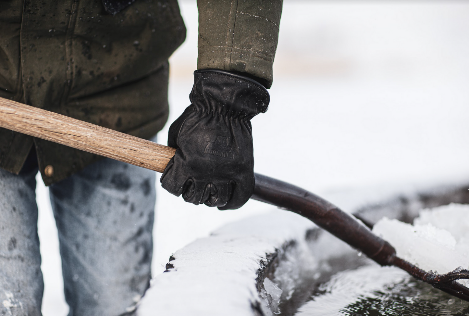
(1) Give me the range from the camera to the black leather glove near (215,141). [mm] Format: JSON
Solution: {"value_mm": 692}
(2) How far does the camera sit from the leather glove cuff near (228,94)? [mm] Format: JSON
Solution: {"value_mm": 692}
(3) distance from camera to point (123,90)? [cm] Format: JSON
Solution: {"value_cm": 87.7}
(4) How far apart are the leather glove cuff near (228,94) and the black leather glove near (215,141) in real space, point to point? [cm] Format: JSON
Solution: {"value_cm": 6.4}
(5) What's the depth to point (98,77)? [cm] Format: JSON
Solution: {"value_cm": 82.8}
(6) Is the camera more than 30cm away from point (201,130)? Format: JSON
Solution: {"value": true}
